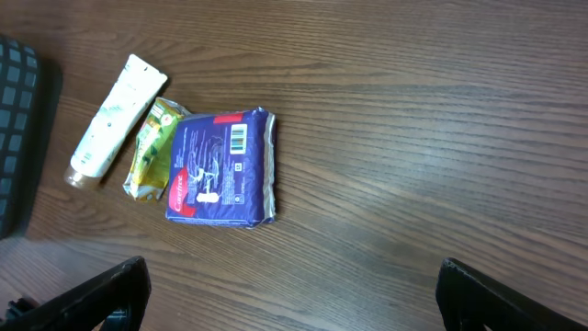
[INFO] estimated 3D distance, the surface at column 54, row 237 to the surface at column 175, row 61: 37.2 centimeters
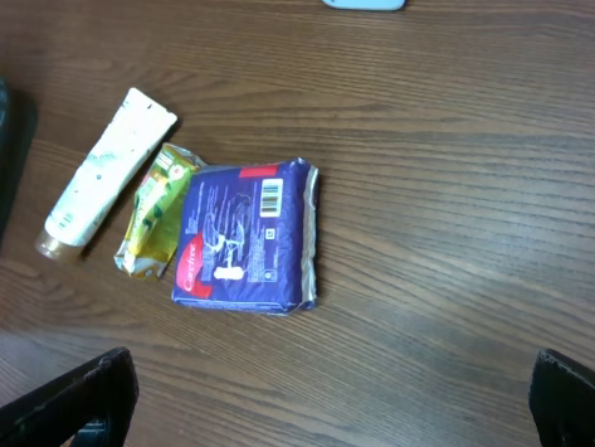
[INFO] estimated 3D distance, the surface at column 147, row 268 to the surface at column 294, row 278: 18.4 centimeters
